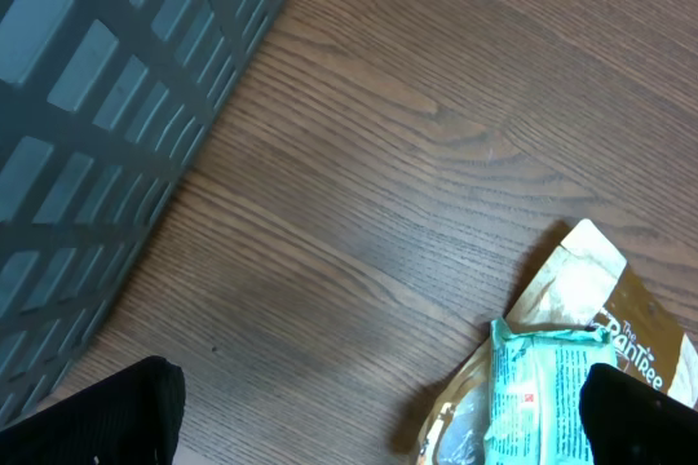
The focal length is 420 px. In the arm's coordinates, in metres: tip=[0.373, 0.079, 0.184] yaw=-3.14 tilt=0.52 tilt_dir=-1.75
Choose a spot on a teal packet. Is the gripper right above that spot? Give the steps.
Teal packet: at (542, 361)
Where the gripper would land: (348, 297)
Error right in the picture ≈ 0.114 m
Error up in the picture ≈ -0.034 m
Picture right, in the arm's axes = (cos(yaw), sin(yaw)) = (cos(-3.14), sin(-3.14)) = (-1.000, -0.002)
Picture up, in the arm's axes = (-sin(yaw), cos(yaw)) = (0.002, -1.000)
Move = error right × picture right + error up × picture up = 0.114 × (-1.000, -0.002) + (-0.034) × (0.002, -1.000) = (-0.114, 0.034) m
Target = tip + move = (0.373, 0.079) + (-0.114, 0.034) = (0.259, 0.113) m
Length of the move = √((-0.114)² + 0.034²) = 0.119 m
Lined up (within 0.02 m)? 0.119 ≥ 0.02, so no
